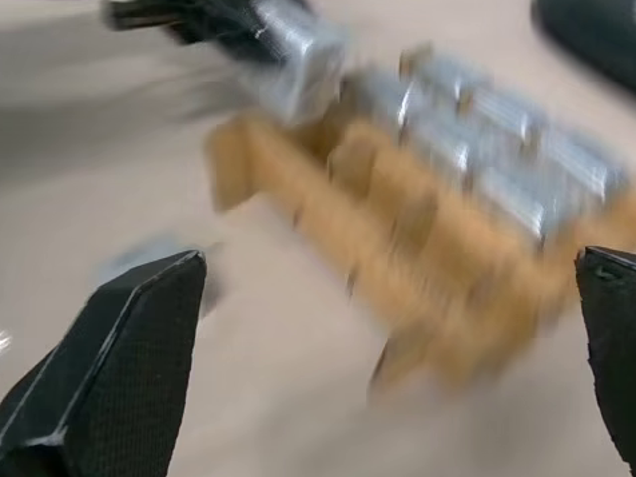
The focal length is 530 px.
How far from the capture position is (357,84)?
290mm

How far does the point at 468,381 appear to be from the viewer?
219mm

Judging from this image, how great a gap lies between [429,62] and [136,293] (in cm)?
27.7

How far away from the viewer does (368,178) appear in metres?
0.264

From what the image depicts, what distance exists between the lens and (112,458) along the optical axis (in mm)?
65

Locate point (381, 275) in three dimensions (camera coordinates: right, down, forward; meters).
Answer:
(0.027, 0.016, 0.223)

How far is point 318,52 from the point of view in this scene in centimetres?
22.9

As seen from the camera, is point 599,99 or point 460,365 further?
point 599,99

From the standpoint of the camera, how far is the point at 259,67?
244 millimetres

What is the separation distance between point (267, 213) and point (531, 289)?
141 mm

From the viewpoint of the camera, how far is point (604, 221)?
0.237m

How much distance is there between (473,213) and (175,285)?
7.08 inches

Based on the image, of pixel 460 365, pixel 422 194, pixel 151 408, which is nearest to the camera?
pixel 151 408

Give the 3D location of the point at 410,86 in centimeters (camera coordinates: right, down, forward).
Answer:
(5.5, -8.9, 30.5)

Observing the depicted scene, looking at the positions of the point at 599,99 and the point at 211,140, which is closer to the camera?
the point at 211,140

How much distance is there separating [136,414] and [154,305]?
0.015 m

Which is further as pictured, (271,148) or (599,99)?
(599,99)

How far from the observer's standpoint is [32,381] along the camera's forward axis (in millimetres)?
63

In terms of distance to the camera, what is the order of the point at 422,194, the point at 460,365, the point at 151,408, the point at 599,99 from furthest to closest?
the point at 599,99 > the point at 422,194 > the point at 460,365 > the point at 151,408

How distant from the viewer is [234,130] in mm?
273

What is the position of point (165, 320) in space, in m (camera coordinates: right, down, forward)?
(-0.023, 0.013, 0.082)

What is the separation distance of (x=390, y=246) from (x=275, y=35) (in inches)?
4.15

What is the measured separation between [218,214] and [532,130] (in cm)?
17.2
